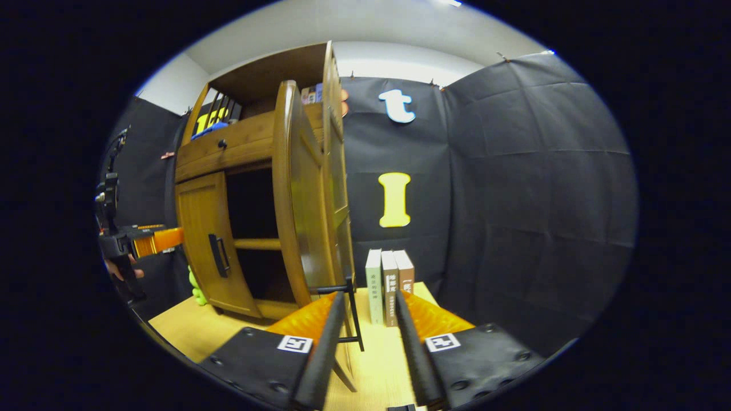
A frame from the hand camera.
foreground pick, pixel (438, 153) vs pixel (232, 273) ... Pixel (232, 273).
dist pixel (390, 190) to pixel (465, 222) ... 461 millimeters.
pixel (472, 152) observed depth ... 819 millimeters.
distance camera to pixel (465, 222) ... 897 millimeters.
